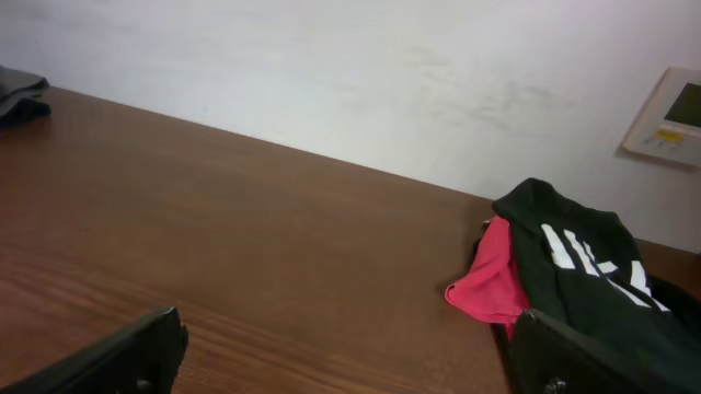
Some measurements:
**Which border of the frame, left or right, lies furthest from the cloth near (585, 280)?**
left

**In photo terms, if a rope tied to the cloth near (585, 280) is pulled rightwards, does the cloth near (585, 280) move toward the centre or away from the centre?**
away from the centre

